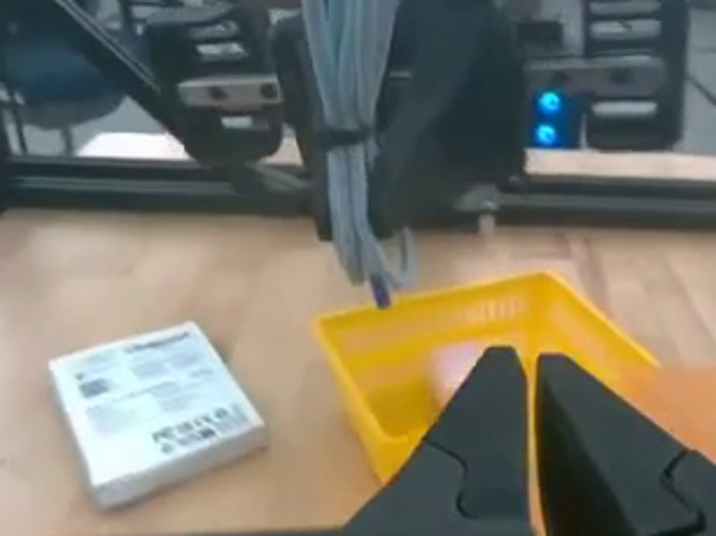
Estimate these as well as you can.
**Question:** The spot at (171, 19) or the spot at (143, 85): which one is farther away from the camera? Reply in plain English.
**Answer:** The spot at (143, 85) is more distant.

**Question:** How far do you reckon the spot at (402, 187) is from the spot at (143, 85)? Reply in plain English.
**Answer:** About 47.1 cm apart.

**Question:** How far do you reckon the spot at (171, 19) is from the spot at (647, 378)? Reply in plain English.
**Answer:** approx 25.9 cm

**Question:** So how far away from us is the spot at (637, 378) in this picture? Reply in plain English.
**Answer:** It's roughly 35.4 cm from the lens.

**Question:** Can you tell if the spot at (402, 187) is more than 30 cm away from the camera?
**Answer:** No.

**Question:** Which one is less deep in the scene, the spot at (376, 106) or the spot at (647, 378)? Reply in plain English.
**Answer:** It looks like the spot at (376, 106) is nearer.

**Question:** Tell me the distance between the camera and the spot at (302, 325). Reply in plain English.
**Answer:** That's 51.5 cm.

